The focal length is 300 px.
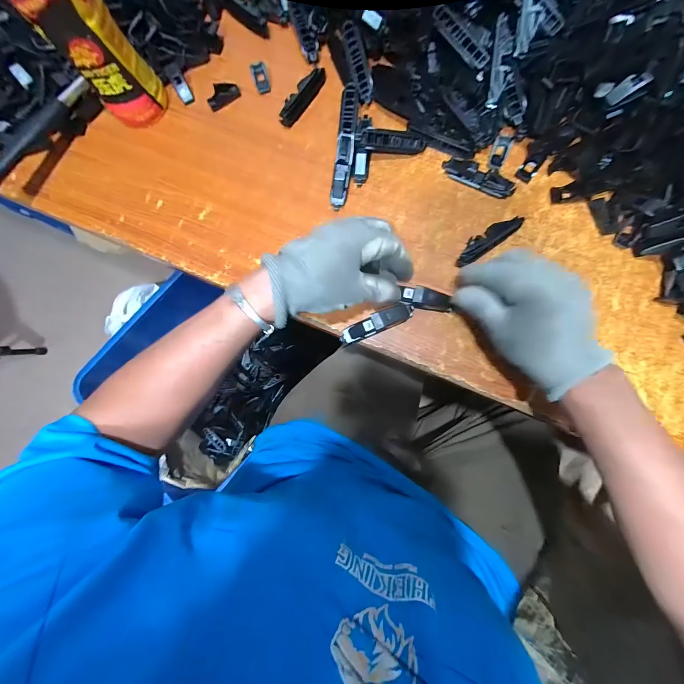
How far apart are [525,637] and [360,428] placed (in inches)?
13.50

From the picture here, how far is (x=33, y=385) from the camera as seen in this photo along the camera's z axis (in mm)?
1120

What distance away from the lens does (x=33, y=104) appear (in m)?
0.368

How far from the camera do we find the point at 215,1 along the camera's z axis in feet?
1.267

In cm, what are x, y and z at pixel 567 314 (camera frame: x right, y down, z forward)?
(16.9, -2.1, 22.5)

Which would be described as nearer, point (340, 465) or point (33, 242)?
point (340, 465)

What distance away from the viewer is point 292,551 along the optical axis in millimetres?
226

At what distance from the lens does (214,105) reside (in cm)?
37.6

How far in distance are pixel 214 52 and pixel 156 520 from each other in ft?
1.708

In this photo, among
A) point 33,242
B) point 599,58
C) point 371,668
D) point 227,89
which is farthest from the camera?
point 33,242

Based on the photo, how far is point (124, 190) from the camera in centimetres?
36.8

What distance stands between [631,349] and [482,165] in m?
0.251

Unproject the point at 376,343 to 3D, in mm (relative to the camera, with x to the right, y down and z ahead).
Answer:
(38, 2, 325)

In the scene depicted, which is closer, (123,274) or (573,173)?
(573,173)

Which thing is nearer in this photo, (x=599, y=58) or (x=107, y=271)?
(x=599, y=58)

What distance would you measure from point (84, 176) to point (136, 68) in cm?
14.2

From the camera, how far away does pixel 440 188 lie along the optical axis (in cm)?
34.2

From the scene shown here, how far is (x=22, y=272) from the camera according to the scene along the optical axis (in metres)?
1.101

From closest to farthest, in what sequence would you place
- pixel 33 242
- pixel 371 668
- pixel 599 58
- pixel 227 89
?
pixel 371 668, pixel 599 58, pixel 227 89, pixel 33 242

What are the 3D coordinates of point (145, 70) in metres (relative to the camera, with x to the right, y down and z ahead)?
(-0.228, -0.316, 0.349)

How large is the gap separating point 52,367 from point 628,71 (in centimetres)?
161.7

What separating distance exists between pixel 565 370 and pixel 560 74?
1.014 feet

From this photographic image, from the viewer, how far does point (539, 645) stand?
37.2 centimetres
